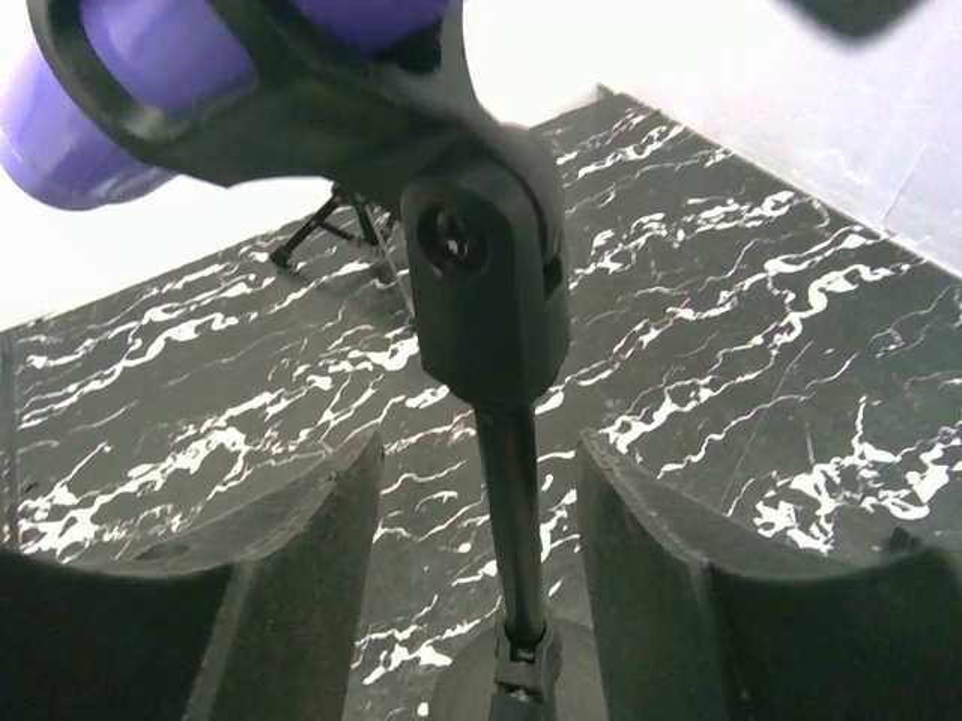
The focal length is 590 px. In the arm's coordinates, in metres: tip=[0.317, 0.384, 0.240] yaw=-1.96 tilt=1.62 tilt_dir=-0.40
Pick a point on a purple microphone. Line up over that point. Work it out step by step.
Purple microphone: at (175, 56)
Going straight down, the gripper lands at: (518, 690)
Offset right in the image ≈ -0.027 m
Offset up in the image ≈ -0.012 m (measured parallel to the ground, though from here the point appears above the landing spot)
Image right, in the arm's axes = (cos(yaw), sin(yaw)) = (cos(-1.96), sin(-1.96)) = (-0.379, -0.925)
Image up, in the arm's axes = (-sin(yaw), cos(yaw)) = (0.925, -0.379)
Move = offset right × image right + offset up × image up = -0.027 × (-0.379, -0.925) + (-0.012) × (0.925, -0.379) = (-0.001, 0.030) m
Goal = tip + move = (0.317, 0.384) + (-0.001, 0.030) = (0.316, 0.414) m
Distance to move = √((-0.001)² + 0.030²) = 0.030 m
Lined up before moving (within 0.02 m)? 0.030 ≥ 0.02, so no
